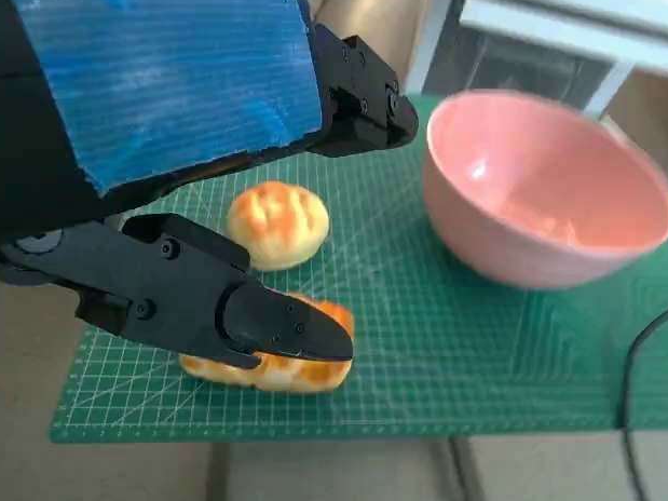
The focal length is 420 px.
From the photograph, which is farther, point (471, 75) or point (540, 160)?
point (471, 75)

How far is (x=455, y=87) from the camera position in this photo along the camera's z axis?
51.91 inches

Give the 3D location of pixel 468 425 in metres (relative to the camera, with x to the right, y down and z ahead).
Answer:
(0.089, 0.115, 0.275)

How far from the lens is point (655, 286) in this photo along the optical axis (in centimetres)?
39.1

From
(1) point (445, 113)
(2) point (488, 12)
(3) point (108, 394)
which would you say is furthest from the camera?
(2) point (488, 12)

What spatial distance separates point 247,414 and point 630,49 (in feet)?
3.92

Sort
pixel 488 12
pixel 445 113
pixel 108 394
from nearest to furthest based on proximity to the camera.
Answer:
pixel 108 394, pixel 445 113, pixel 488 12

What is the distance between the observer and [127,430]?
0.24 m

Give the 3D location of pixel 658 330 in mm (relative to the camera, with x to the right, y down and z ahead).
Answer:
(276, 68, 356)

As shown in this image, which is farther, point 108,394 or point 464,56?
point 464,56

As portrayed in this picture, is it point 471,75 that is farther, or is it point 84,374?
point 471,75

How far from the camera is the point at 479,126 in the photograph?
1.272ft

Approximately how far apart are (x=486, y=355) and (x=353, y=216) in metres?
0.16

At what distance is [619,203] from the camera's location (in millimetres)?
347

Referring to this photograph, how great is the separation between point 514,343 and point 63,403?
0.31 metres

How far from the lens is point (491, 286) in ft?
1.17

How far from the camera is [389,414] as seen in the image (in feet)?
0.89

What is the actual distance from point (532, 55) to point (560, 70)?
0.09 m

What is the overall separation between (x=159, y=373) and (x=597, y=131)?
400 millimetres

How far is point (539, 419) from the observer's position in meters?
0.29

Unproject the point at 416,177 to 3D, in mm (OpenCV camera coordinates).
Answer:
(85, -75, 440)

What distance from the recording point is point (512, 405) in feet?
0.95

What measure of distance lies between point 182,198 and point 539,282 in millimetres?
289
